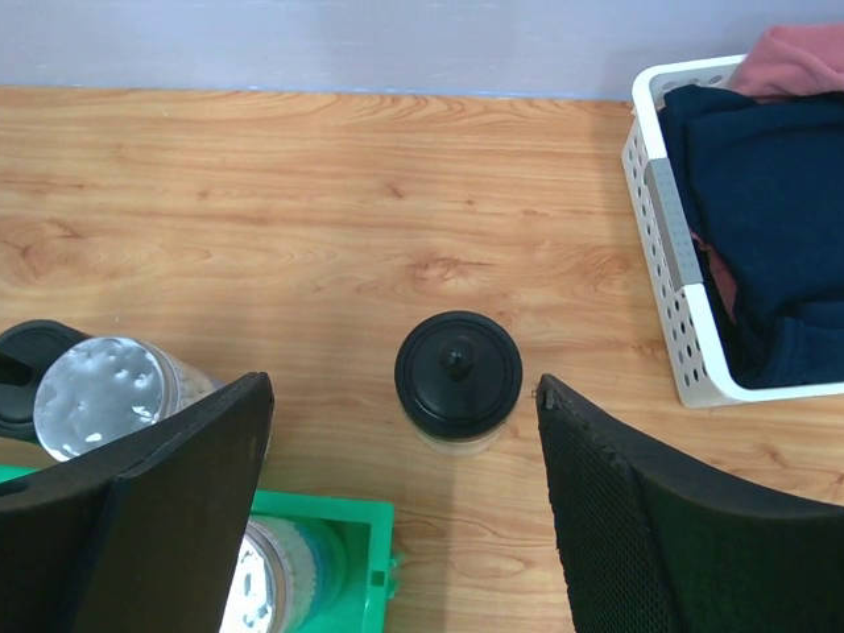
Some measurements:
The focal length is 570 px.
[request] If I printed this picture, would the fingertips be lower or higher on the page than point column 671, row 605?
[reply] In the picture, the fingertips appear higher than point column 671, row 605.
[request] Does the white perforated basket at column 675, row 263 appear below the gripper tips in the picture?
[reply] No.
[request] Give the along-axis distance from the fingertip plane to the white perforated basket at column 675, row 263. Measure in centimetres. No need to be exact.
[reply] 14 cm in the pointing direction.
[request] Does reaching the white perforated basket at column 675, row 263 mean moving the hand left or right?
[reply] Hmm, right.
